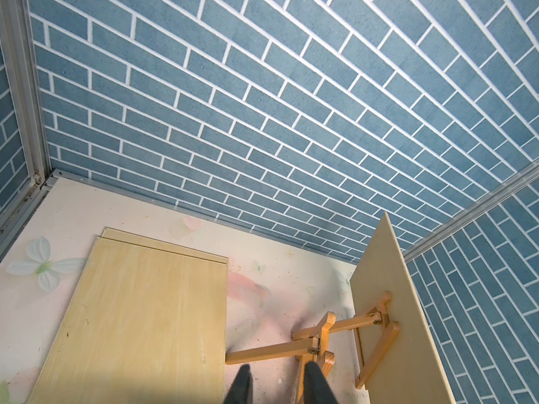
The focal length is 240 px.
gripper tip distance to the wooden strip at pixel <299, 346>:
37.2 centimetres
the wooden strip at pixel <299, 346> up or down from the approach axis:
down
